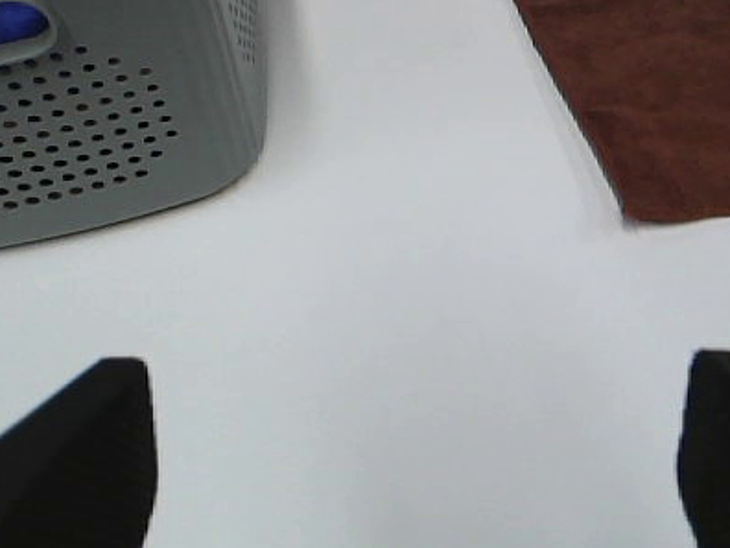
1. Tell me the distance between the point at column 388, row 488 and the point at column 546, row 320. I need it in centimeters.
It comes to 10.5 centimeters.
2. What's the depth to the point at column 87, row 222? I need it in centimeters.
Estimated at 46.8 centimeters.
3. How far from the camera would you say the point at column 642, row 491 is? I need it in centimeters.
37.1 centimeters or so.
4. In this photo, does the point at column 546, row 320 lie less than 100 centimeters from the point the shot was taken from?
Yes.
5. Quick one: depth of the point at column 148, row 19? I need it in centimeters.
Roughly 37.5 centimeters.
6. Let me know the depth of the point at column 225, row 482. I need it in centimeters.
It's roughly 39.6 centimeters from the lens.
